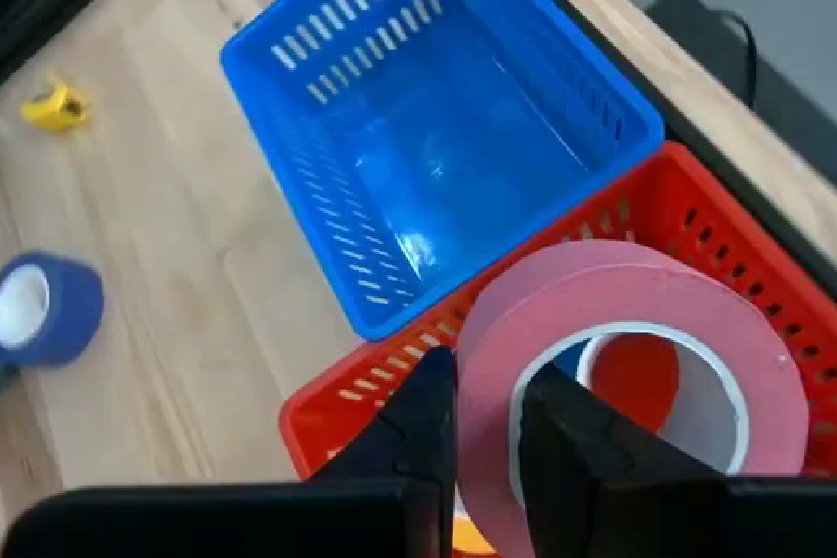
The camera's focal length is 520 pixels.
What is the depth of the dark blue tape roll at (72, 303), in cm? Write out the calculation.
Real span ~ 6.1 cm
Edge pixels: (42, 252), (42, 365)
Span in pixels = 365 - 252 = 113 px
Depth = focal length * real span / span in pixels = 520 * 6.1 / 113 = 28.1 cm
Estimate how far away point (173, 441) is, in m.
0.26
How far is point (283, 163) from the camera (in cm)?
20.0
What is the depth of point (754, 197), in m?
0.17
